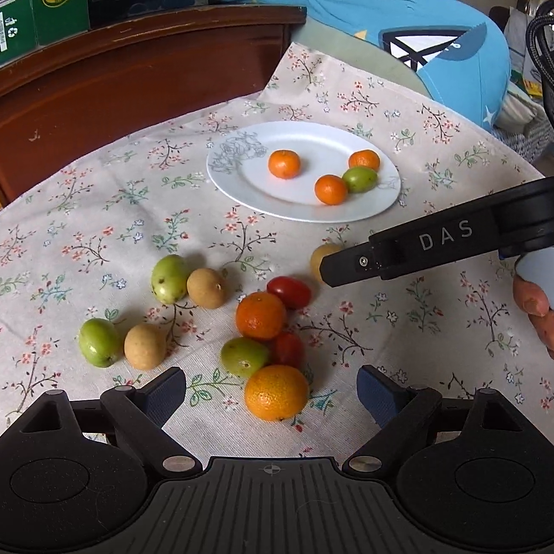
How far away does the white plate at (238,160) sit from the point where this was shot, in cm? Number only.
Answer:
32.2
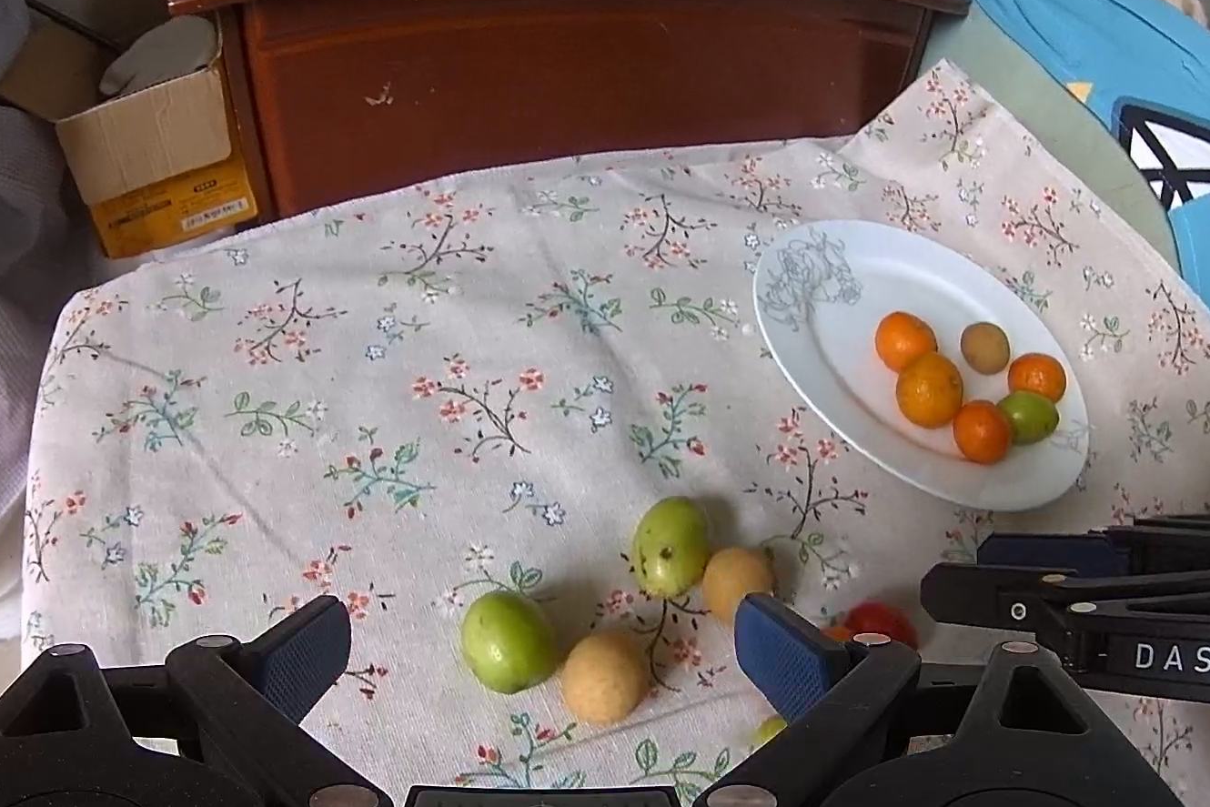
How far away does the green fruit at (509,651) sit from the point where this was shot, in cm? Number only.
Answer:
19.7
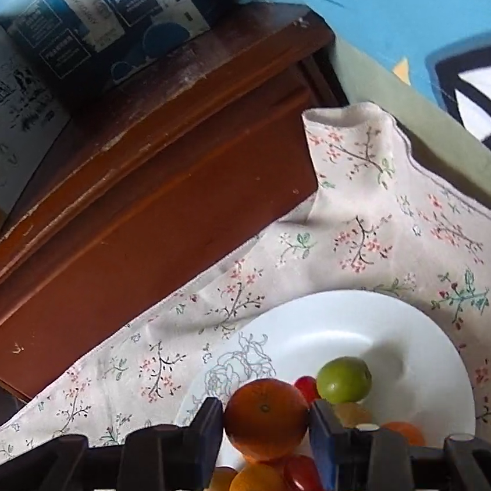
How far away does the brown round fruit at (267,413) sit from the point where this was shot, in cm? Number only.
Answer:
13.7
